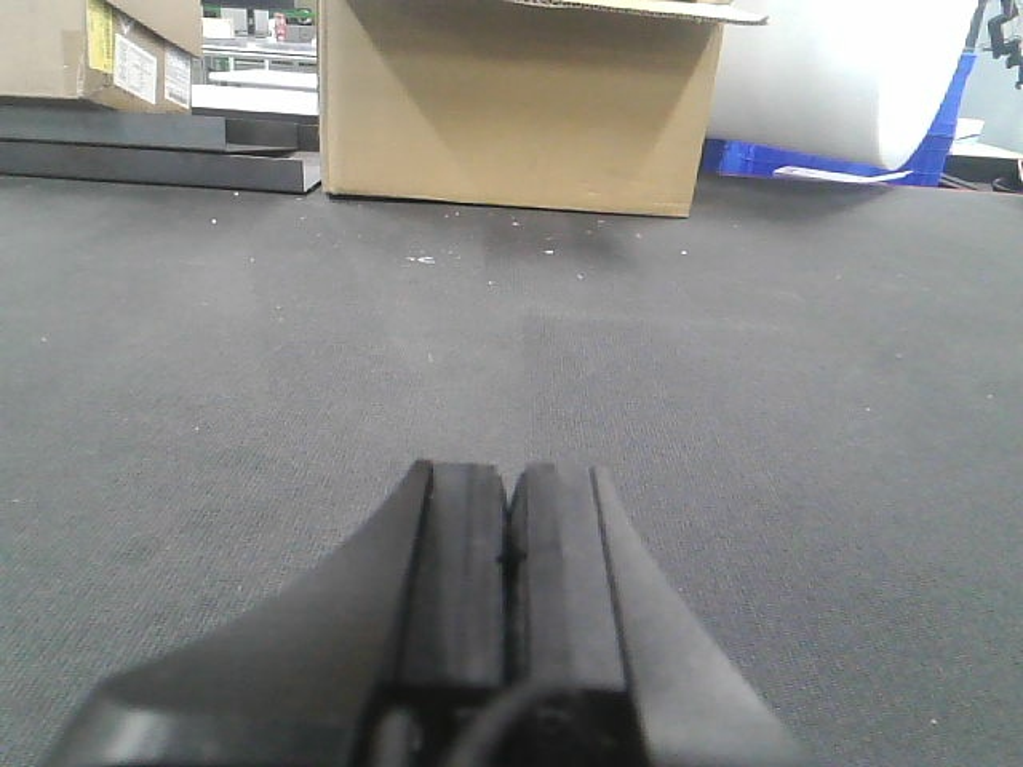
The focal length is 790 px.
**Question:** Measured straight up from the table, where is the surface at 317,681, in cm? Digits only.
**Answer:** 16.2

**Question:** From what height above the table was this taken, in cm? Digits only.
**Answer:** 21.1

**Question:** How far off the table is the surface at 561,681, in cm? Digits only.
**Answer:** 15.6

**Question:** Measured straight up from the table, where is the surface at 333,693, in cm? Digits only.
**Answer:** 16.3

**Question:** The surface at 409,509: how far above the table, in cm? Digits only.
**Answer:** 15.2

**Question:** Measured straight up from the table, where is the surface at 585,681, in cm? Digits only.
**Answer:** 15.7

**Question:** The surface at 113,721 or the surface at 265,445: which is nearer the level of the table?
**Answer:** surface at 265,445

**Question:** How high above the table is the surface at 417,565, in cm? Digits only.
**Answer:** 15.4

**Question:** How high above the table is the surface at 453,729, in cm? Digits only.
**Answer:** 15.0

